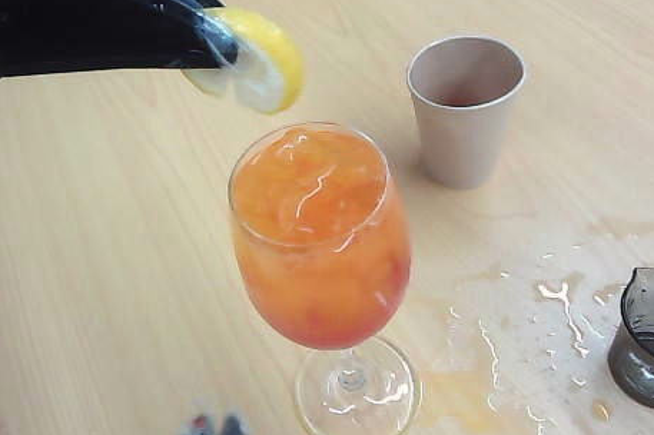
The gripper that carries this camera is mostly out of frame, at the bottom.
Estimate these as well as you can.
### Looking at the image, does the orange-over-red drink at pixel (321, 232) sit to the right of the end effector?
yes

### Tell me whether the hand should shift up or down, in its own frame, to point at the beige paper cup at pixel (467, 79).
For pointing at the beige paper cup at pixel (467, 79), the required vertical shift in the tool frame is down.

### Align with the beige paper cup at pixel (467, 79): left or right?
Right, that's it.

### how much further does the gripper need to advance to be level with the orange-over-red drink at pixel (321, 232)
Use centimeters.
The orange-over-red drink at pixel (321, 232) is 13.3 centimeters ahead.

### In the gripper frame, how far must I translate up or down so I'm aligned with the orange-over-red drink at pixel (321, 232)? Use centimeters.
For the arm to point straight at the orange-over-red drink at pixel (321, 232), its up/down shift in the end effector's frame is 6.3 centimeters down.

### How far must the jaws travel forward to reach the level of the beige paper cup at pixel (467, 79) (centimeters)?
38.1 centimeters forward.

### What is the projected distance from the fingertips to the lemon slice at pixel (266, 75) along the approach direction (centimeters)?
Still 14.1 centimeters.

